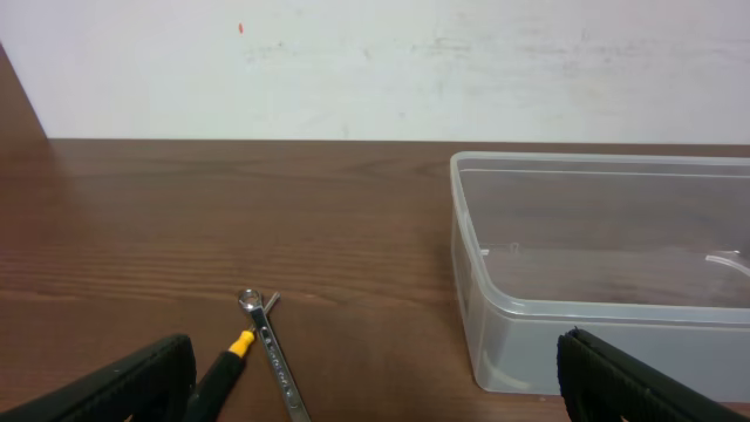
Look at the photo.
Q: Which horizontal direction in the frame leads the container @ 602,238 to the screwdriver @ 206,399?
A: left
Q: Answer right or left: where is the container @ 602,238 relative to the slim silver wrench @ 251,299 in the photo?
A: right
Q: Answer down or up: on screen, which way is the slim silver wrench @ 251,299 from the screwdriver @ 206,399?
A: up
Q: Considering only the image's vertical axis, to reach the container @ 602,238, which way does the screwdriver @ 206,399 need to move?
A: up
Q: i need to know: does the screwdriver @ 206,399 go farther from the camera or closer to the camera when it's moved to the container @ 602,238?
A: farther
